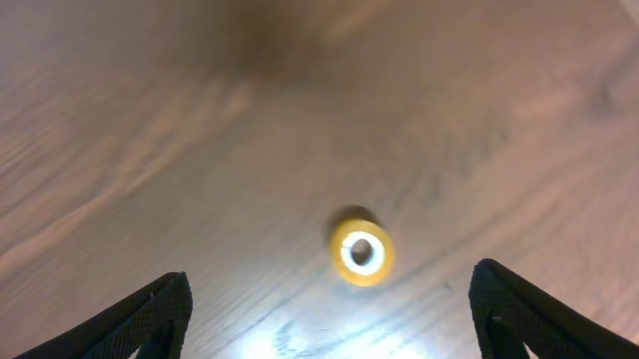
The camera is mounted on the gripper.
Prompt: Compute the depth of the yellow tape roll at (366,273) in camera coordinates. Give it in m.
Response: Its depth is about 0.281 meters.

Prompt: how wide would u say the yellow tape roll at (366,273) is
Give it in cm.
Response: 5.5 centimeters

